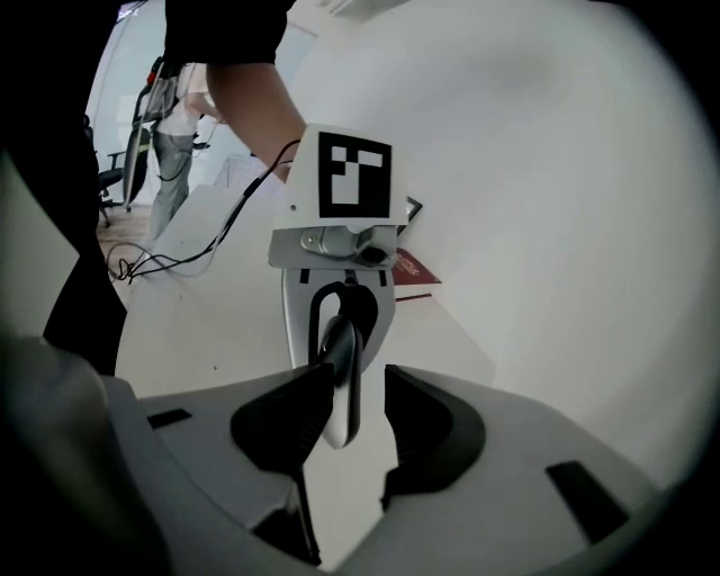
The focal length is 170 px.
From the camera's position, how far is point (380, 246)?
127 millimetres

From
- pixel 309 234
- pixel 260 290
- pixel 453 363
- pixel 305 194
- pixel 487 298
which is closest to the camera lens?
pixel 305 194

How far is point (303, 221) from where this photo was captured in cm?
10.4

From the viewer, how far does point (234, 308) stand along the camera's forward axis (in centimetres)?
19.5

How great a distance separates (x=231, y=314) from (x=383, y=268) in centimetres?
20.0

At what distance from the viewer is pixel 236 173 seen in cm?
111.1

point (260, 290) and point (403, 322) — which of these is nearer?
point (260, 290)

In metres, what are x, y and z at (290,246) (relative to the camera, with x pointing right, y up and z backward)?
(-0.054, 0.028, -0.120)

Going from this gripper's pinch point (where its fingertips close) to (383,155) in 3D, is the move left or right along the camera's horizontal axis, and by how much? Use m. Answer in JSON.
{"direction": "right", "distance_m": 0.023}

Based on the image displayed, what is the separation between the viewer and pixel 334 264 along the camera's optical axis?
0.13 metres

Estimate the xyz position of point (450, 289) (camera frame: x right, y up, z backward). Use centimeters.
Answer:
(24.8, -1.7, -44.4)

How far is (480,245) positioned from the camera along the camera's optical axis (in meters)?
0.38

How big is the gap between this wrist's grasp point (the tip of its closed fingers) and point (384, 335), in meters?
0.05

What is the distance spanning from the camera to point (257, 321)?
7.81 inches

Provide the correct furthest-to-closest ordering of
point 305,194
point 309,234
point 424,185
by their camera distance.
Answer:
point 424,185 > point 309,234 > point 305,194

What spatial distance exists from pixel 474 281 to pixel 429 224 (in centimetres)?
21.6

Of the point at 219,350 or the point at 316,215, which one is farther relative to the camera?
the point at 219,350

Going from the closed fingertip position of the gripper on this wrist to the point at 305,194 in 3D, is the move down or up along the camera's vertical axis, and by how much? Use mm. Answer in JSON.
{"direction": "up", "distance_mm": 112}

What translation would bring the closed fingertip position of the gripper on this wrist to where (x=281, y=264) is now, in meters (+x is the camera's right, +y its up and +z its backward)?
(-0.053, 0.067, -0.012)

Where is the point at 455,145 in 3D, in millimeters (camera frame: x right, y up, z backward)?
(283, 420, -391)

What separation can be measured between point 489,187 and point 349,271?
1.535 ft

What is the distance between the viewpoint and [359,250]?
0.422ft

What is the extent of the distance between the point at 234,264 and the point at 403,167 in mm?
293

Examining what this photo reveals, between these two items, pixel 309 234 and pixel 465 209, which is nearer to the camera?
pixel 309 234

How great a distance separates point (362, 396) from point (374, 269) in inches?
5.60

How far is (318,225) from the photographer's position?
10.8cm

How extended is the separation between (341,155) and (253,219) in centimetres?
40.6
